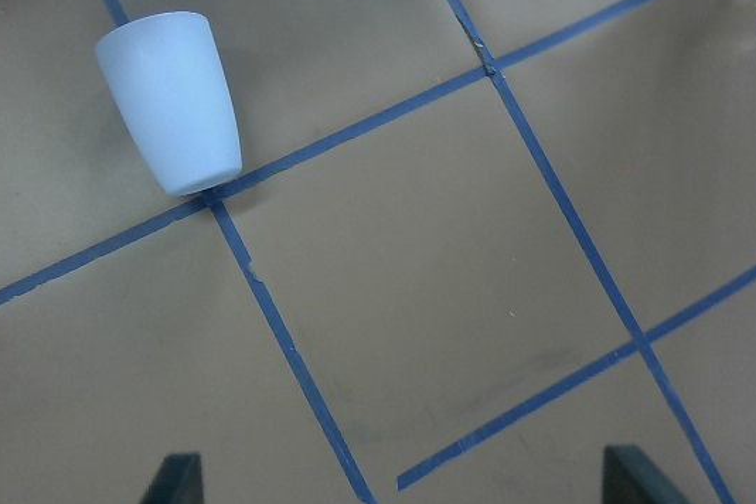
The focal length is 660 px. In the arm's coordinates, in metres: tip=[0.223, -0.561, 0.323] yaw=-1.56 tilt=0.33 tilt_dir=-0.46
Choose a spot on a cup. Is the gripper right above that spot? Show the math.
Cup: at (159, 63)
Spot straight below the gripper: (306, 392)
Error right in the picture: about -0.097 m
Error up in the picture: about 0.209 m
Picture right, in the arm's axes = (cos(yaw), sin(yaw)) = (cos(-1.56), sin(-1.56)) = (0.011, -1.000)
Picture up, in the arm's axes = (-sin(yaw), cos(yaw)) = (1.000, 0.011)
Move = error right * picture right + error up * picture up = -0.097 * (0.011, -1.000) + 0.209 * (1.000, 0.011) = (0.208, 0.099) m
New position = tip + move = (0.223, -0.561) + (0.208, 0.099) = (0.431, -0.462) m
Length of the move = sqrt(0.208^2 + 0.099^2) = 0.230 m
Lined up (within 0.02 m)? 0.230 >= 0.02, so no
